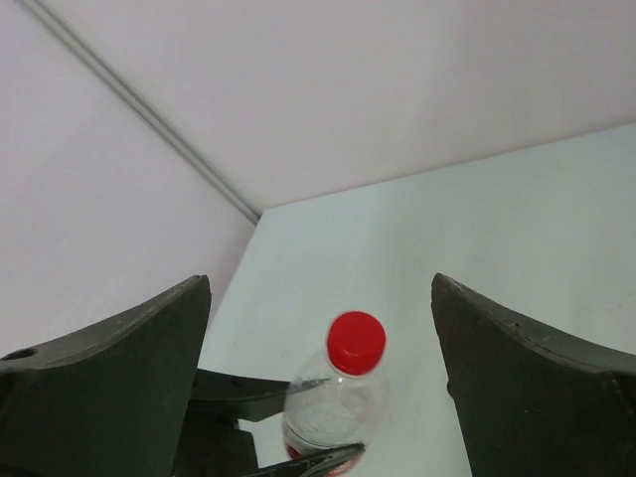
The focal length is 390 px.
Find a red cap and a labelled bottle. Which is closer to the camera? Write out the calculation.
Red cap: at (356, 338), depth: about 20.6 cm
Labelled bottle: at (336, 399), depth: about 23.3 cm
Compare the depths: 20.6 < 23.3
Closer: red cap
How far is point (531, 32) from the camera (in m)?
0.52
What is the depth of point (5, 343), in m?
0.61
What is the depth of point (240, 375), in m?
0.71
